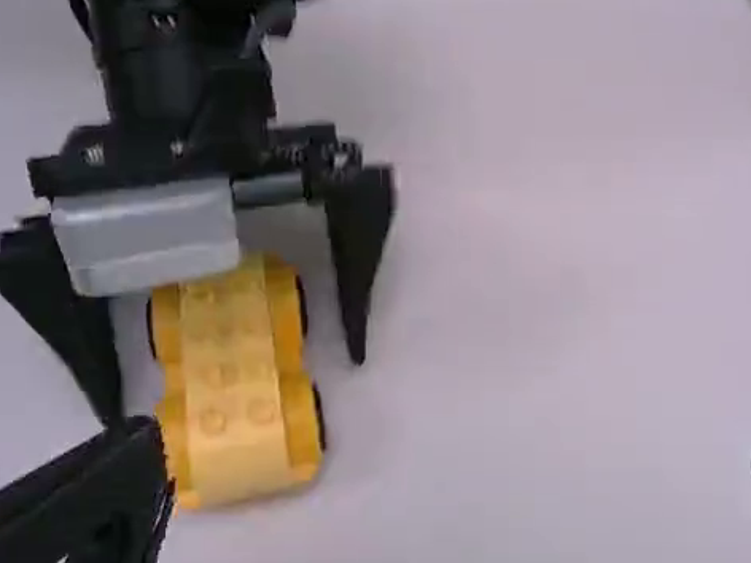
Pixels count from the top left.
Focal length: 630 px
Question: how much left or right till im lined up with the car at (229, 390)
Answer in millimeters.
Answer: That's 85 millimeters to the left.

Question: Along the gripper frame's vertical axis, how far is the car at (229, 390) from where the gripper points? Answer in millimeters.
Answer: Go 81 millimeters down.

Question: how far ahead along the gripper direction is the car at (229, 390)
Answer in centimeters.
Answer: Roughly 10.5 centimeters ahead of the tips.

